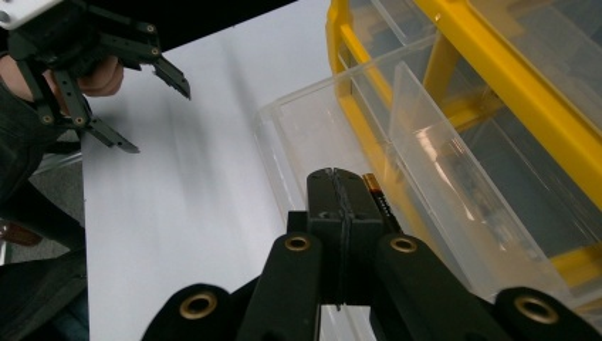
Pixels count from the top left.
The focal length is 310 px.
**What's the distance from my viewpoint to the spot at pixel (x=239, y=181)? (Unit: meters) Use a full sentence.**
The camera is separated from the spot at pixel (x=239, y=181) by 0.358 meters.

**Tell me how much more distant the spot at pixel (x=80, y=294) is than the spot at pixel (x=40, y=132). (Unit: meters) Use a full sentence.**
The spot at pixel (x=80, y=294) sits deeper in the scene than the spot at pixel (x=40, y=132), by 0.060 meters.

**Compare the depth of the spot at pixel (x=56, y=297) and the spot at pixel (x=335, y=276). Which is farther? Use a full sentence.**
Checking the spot at pixel (x=56, y=297) against the spot at pixel (x=335, y=276), the farther from the camera turns out to be the spot at pixel (x=56, y=297).

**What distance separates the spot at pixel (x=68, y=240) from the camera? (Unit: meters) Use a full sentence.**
The distance between the camera and the spot at pixel (x=68, y=240) comes out to 0.567 meters.

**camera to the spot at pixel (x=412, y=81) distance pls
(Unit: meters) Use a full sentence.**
The image puts the spot at pixel (x=412, y=81) at a depth of 0.147 meters.

